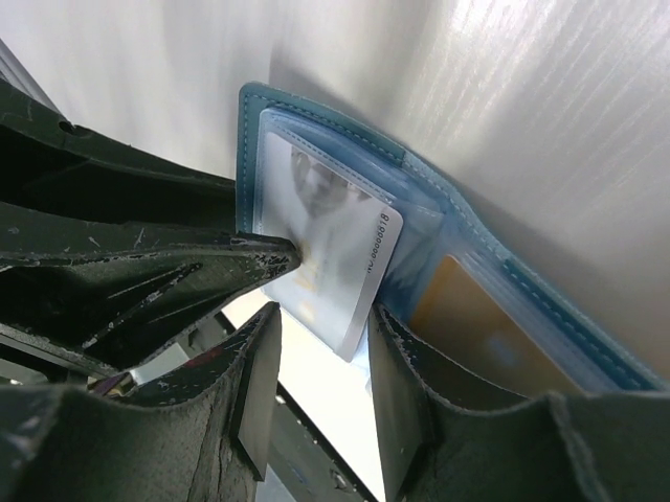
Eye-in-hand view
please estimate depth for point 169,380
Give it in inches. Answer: 3.1 in
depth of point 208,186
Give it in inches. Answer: 6.0 in
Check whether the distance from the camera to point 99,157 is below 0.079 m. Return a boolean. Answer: False
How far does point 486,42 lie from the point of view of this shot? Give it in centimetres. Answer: 8.9 cm
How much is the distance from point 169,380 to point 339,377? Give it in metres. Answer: 0.139 m
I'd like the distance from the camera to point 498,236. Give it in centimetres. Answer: 10.8 cm
